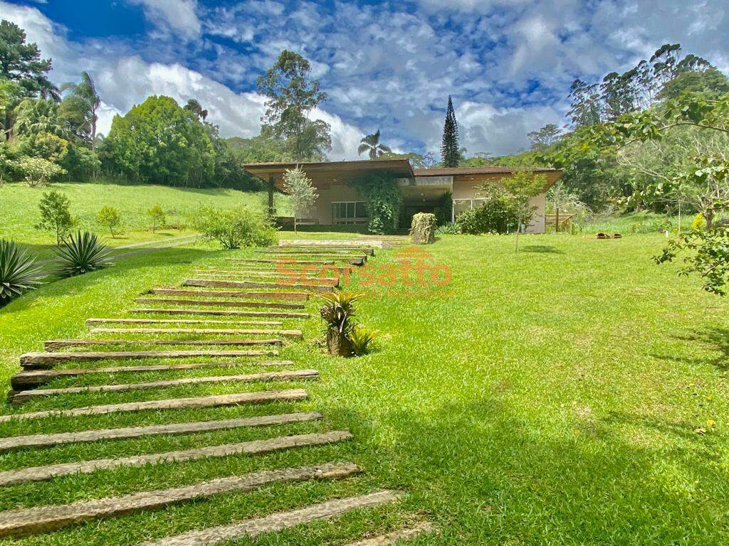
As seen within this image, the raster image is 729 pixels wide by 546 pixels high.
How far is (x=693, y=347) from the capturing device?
17.8 ft

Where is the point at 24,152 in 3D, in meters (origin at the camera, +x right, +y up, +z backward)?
(-31.68, 11.25, -35.38)

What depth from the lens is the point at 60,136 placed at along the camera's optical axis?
39.9 meters

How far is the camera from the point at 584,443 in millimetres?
3262

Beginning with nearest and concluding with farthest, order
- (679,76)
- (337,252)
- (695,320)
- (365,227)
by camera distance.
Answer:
(695,320) → (337,252) → (365,227) → (679,76)

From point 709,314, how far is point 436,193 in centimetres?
2209

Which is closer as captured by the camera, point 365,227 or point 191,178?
point 365,227

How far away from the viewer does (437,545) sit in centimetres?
218

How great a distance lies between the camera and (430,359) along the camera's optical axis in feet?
17.1

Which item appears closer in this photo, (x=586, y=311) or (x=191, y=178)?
(x=586, y=311)

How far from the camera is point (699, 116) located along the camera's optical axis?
3172mm

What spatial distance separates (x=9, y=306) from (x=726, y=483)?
10726 millimetres

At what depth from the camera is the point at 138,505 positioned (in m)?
2.33

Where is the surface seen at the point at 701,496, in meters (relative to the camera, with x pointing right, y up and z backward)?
(2.35, -1.56, -2.64)

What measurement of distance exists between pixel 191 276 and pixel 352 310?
5.74m

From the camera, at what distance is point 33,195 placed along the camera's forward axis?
28.0 m

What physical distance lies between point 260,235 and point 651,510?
15151 millimetres

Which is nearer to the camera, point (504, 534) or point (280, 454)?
point (504, 534)

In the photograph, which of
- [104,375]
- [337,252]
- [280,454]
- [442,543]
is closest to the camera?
[442,543]

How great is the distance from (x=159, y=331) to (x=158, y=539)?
14.5 feet

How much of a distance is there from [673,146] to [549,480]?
34.6 metres

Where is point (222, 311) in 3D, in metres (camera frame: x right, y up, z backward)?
(-2.65, -0.72, -7.09)

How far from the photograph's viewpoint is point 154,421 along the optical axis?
340 centimetres
